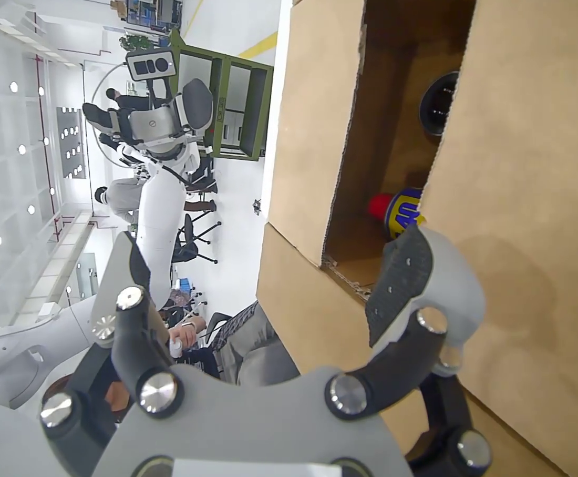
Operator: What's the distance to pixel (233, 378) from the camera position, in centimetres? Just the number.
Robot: 100.8
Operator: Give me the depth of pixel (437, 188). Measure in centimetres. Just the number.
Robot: 13.7
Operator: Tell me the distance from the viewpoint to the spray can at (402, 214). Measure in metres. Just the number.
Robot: 0.258
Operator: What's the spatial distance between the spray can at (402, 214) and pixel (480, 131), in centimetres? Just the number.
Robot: 14.6
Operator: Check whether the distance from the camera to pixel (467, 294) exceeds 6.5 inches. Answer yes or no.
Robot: no
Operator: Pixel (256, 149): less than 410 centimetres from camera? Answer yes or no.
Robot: yes
